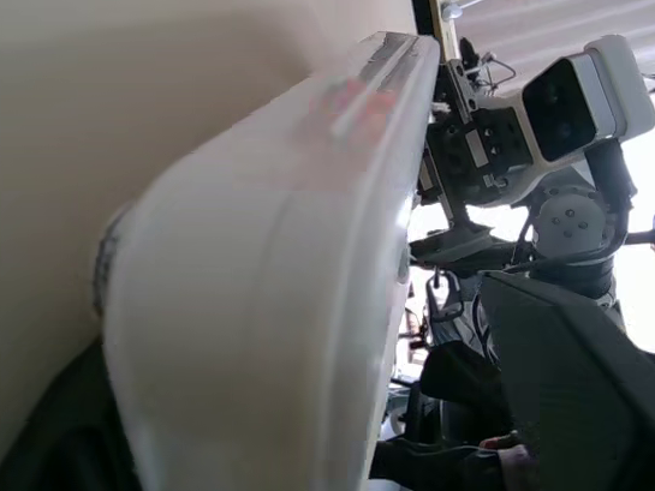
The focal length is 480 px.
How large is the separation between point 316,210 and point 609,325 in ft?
0.154

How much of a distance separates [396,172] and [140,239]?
0.040 meters

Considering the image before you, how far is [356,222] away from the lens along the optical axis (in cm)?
6.0

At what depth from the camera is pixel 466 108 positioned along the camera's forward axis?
0.248 meters

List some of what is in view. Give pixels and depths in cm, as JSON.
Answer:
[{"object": "box", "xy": [272, 322], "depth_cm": 5.5}]

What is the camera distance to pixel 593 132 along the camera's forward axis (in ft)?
0.702

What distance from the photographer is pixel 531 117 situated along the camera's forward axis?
23.5cm

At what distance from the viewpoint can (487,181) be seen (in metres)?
0.258

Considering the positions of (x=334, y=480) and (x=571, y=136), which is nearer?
(x=334, y=480)

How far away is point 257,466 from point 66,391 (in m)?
0.029

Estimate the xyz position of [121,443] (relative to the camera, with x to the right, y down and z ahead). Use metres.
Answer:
(-0.028, 0.027, 0.064)

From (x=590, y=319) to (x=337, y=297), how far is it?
0.134ft

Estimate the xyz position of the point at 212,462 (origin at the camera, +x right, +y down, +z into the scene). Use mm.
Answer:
(-15, 29, 61)

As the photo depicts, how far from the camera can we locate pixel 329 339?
57 millimetres

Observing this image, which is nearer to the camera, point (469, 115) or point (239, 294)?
point (239, 294)

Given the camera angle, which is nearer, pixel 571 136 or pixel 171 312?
pixel 171 312

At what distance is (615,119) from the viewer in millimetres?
217

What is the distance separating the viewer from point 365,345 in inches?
2.41
